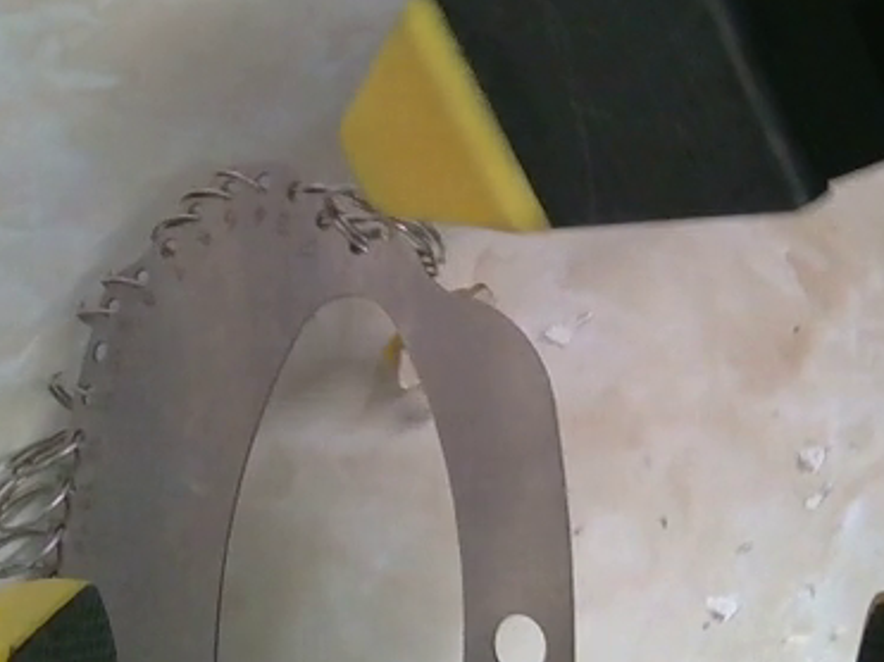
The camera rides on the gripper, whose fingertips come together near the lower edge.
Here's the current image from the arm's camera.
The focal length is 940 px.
Left or right of the gripper: the grey metal plate @ 184,365?
Answer:
Left
how far ahead of the gripper tips is the grey metal plate @ 184,365 along its axis
Answer:
104 millimeters
